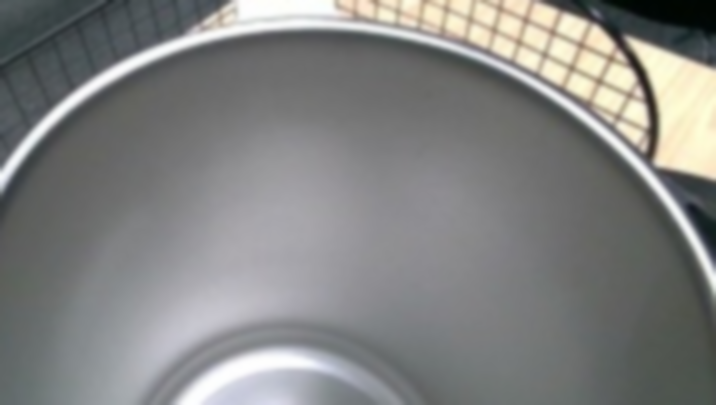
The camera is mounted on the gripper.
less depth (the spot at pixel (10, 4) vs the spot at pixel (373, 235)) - The spot at pixel (373, 235).
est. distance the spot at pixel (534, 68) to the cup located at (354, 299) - 0.429 metres.
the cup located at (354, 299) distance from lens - 0.109 metres.
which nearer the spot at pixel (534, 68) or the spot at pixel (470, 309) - The spot at pixel (470, 309).
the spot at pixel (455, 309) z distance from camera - 0.104 metres.
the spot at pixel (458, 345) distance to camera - 0.104 metres.
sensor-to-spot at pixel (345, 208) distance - 0.104 metres.
